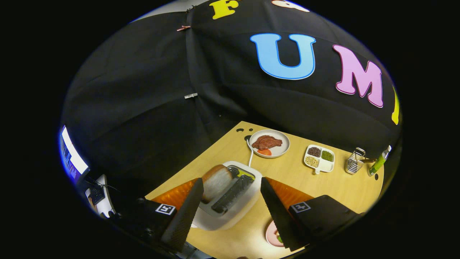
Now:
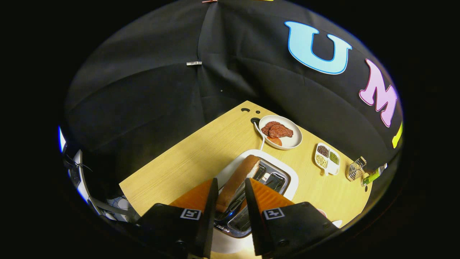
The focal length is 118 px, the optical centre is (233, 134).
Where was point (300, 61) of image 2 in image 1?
[273, 75]
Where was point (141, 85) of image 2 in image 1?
[151, 121]
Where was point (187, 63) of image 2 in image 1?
[185, 96]
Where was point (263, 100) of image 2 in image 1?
[255, 118]
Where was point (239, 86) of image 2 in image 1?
[232, 109]
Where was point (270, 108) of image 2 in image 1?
[262, 124]
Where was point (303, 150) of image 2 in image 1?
[293, 155]
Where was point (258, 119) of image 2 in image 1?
[250, 136]
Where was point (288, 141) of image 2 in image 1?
[277, 150]
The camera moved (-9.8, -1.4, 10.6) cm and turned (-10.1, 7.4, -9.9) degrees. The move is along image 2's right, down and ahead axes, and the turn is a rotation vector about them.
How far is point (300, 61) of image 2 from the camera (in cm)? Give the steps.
Same point in image 1: (273, 75)
Lens distortion: too large to triangulate
Depth ≈ 37.1 cm
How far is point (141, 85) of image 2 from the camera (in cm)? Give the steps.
Same point in image 1: (151, 121)
Lens distortion: too large to triangulate
Depth ≈ 38.3 cm
